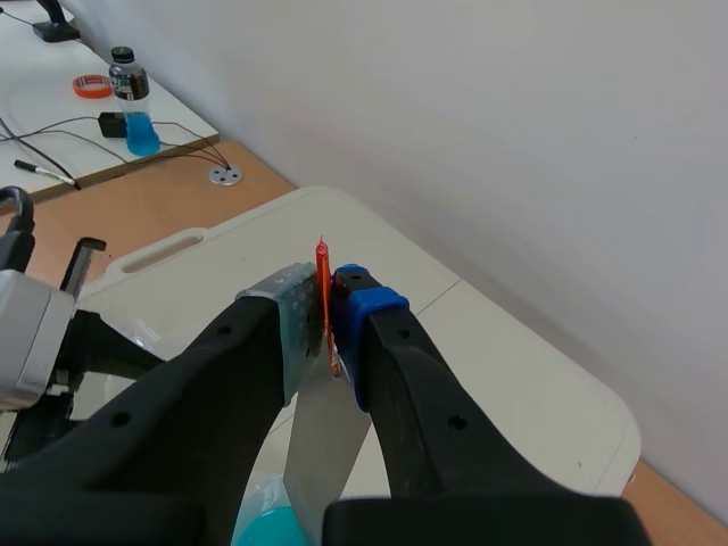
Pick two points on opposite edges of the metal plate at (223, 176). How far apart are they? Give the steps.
True size ≈ 7.2 cm
Edges: (209, 175), (242, 175)
Size in the image = 242 - 209 = 33 px
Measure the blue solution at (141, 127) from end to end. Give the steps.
True size ≈ 9.2 cm
Edges: (141, 111), (143, 155)
Size in the image = √((143 - 141)² + (155 - 111)²) = 44 px
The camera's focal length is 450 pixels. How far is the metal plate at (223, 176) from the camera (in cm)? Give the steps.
Distance = focal length × true size / size in the image = 450 × 7.2 / 33 = 98.2 cm
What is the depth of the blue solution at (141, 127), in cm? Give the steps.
Distance = focal length × true size / size in the image = 450 × 9.2 / 44 = 94.1 cm
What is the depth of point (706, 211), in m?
0.487
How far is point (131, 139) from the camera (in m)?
0.981
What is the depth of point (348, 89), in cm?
76.7
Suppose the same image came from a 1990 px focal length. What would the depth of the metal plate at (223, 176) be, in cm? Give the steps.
Distance = focal length × true size / size in the image = 1990 × 7.2 / 33 = 434.2 cm
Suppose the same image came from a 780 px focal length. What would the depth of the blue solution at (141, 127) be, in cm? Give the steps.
Distance = focal length × true size / size in the image = 780 × 9.2 / 44 = 163.1 cm
